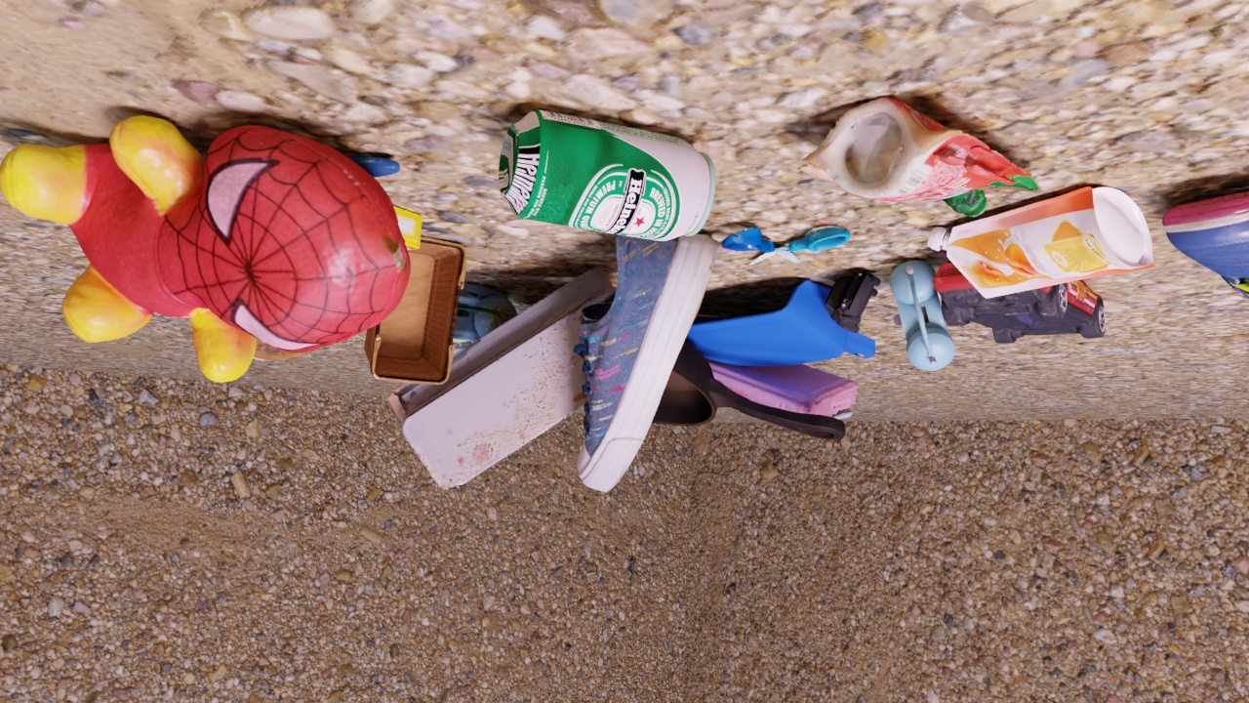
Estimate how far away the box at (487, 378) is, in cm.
77.5
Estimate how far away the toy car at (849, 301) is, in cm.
76.3
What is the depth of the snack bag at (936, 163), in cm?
45.8
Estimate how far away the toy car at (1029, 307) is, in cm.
68.8
